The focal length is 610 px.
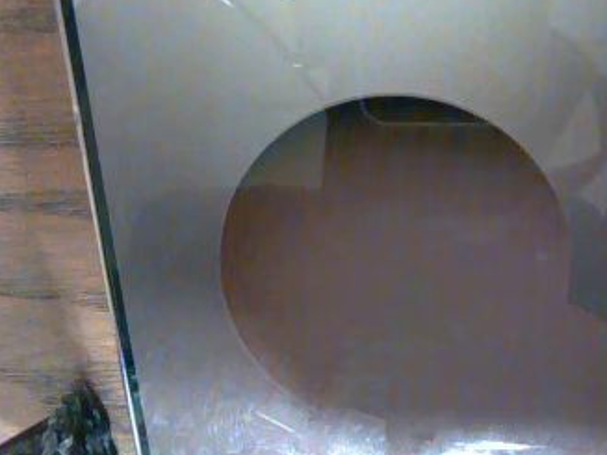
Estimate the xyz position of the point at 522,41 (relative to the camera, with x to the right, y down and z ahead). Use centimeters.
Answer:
(2.6, -2.2, 6.9)

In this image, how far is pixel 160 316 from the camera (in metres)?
0.09

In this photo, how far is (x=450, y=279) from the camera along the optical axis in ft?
0.26

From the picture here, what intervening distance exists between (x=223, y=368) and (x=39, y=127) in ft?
0.14

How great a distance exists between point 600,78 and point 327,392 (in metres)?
0.06

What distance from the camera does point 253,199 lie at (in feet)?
0.26

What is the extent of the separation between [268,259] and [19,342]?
44 mm

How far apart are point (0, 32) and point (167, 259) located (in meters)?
0.04

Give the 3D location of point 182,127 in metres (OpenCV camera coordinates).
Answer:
(-0.015, -0.013, 0.079)

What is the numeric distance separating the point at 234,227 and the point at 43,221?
3.0 centimetres

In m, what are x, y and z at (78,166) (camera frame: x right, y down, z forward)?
(-0.031, -0.008, 0.089)

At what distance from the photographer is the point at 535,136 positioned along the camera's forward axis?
0.07 meters

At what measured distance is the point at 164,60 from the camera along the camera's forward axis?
0.08 meters

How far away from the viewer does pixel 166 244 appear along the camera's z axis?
8.3 cm

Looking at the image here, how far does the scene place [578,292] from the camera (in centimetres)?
7.8

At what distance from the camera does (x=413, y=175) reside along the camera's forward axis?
0.08 meters

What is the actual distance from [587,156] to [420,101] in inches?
0.88

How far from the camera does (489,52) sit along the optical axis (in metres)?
0.07
